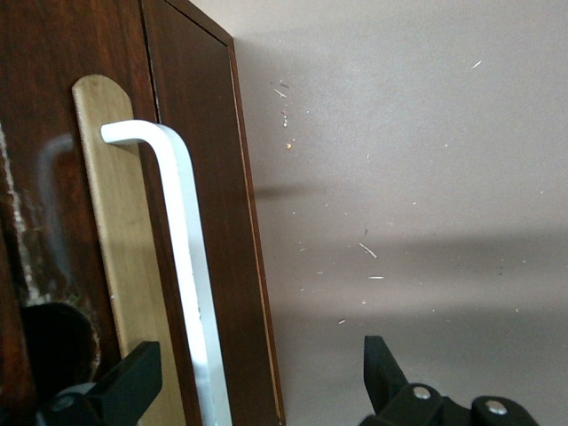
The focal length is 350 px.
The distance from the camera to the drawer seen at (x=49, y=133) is 12.2 centimeters.
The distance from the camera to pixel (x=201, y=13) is 23.5 centimeters.
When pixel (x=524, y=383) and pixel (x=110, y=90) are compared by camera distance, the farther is pixel (x=524, y=383).
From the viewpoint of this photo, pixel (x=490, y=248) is 24.3 centimeters away.
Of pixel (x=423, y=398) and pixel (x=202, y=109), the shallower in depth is pixel (x=423, y=398).
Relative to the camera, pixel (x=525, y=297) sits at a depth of 24.1 centimeters.
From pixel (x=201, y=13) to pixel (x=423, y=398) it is 25.6 centimeters.
